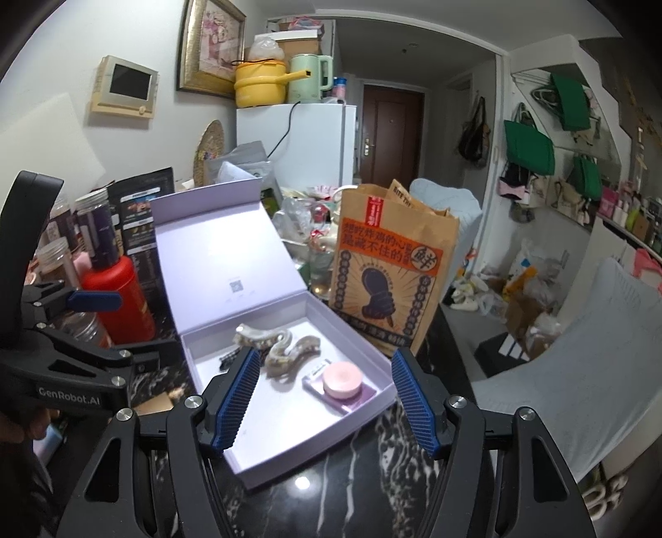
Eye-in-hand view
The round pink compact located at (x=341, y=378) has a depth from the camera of 30.2 centimetres.
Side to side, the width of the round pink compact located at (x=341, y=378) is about 4.9 centimetres.
